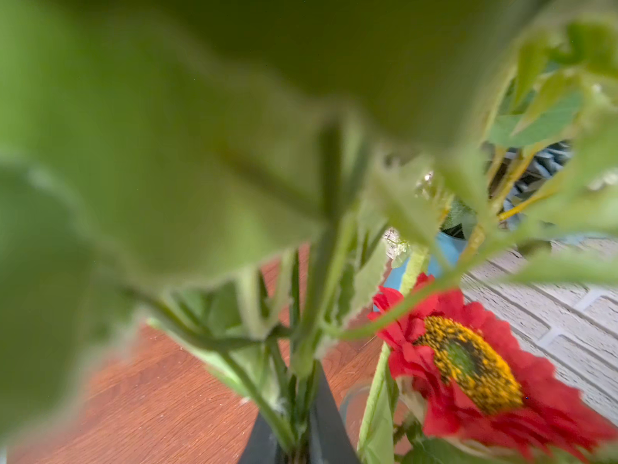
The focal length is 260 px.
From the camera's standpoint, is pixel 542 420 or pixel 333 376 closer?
pixel 542 420

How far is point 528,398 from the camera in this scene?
118 millimetres

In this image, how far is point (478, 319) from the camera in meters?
0.149

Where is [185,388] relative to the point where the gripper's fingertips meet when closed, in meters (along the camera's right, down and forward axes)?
(-0.167, 0.155, 0.263)

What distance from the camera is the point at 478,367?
0.127 m

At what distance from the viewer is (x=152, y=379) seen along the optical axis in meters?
0.360

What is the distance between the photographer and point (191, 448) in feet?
1.024

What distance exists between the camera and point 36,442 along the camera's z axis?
28.5 cm

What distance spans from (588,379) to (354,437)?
1.646ft

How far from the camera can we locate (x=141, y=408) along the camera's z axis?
1.084ft

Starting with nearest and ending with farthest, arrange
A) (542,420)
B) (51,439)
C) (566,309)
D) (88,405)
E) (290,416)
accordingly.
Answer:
(290,416)
(542,420)
(51,439)
(88,405)
(566,309)

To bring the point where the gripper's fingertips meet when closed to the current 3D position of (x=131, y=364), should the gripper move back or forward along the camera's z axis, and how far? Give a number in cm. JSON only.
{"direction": "forward", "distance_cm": 27.3}

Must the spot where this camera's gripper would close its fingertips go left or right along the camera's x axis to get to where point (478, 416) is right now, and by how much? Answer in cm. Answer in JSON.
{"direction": "right", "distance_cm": 7.6}

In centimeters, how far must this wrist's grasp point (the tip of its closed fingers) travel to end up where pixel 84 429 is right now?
37.9

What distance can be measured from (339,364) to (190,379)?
228 mm

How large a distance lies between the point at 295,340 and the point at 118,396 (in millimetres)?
405

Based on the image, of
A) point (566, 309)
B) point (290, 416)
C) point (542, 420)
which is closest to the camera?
point (290, 416)

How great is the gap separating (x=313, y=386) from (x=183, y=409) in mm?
362

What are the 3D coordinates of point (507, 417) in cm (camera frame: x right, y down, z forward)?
(8.1, 7.1, 11.2)

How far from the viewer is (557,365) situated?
1.677ft

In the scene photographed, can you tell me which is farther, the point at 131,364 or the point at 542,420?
the point at 131,364

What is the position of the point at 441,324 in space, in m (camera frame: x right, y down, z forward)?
(0.069, 0.045, 0.141)

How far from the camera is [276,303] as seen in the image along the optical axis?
0.206 ft

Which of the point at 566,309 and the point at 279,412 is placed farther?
the point at 566,309

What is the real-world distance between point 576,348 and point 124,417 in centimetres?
72.2

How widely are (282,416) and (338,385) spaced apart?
0.383 m

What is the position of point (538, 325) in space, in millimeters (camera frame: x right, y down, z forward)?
(432, 164, 519)
